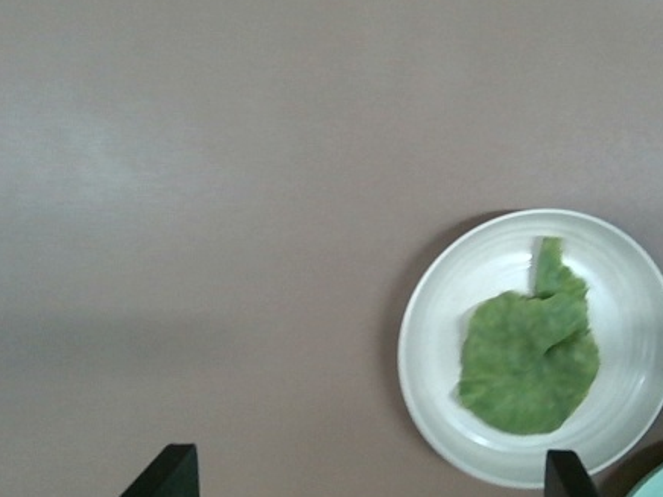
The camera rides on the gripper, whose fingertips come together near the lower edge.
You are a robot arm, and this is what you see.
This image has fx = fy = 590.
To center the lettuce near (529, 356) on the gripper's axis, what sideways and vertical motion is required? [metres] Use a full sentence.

Aligning the claw with the lettuce near (529, 356) in the gripper's frame takes 0.095 metres right and 0.032 metres down.

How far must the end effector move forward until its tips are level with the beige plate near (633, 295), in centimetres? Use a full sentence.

For the fingertips to be even with the beige plate near (633, 295), the arm must advance 25.8 centimetres.

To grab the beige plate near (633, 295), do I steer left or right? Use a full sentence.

Horizontally, the beige plate near (633, 295) is offset from the gripper to the right.

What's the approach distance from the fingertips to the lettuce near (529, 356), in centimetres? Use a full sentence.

Counting only the direction the gripper points, the lettuce near (529, 356) is ahead of the jaw tips by 25.0 centimetres.

